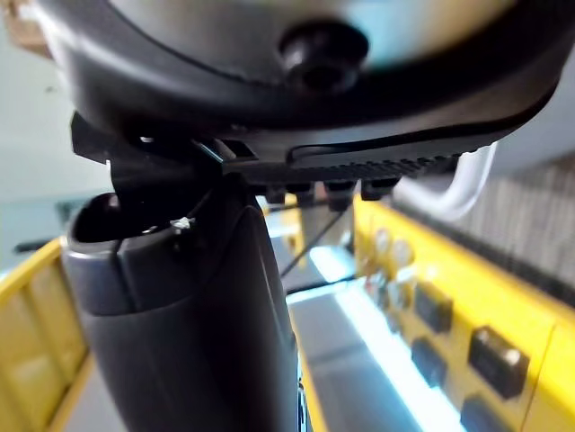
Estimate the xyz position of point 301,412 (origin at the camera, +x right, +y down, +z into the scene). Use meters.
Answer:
(0.004, 0.089, 0.126)

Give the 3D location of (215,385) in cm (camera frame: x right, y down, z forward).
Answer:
(-1.8, 3.8, 6.2)

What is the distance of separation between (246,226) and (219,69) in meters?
0.035

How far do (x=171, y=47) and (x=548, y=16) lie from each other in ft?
0.213

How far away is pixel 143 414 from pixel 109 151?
2.36 inches

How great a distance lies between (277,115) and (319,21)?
0.017 metres

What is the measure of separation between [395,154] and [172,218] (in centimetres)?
5.9

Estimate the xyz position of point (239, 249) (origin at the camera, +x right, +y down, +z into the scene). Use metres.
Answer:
(-0.013, 0.007, 0.064)

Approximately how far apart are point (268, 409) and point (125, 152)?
7.7 centimetres

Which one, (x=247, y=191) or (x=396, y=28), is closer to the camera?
(x=396, y=28)

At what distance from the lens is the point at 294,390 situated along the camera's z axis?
0.096 meters

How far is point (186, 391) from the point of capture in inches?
2.34

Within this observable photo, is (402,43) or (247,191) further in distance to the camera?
(247,191)

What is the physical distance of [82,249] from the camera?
50 millimetres

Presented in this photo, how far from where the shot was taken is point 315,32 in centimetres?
4.4

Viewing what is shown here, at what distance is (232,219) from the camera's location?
65mm

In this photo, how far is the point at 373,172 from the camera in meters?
0.083

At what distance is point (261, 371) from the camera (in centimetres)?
7.3

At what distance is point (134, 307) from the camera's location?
0.170 ft

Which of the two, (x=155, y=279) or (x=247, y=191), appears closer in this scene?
(x=155, y=279)

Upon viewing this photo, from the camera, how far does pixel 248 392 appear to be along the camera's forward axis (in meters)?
0.069
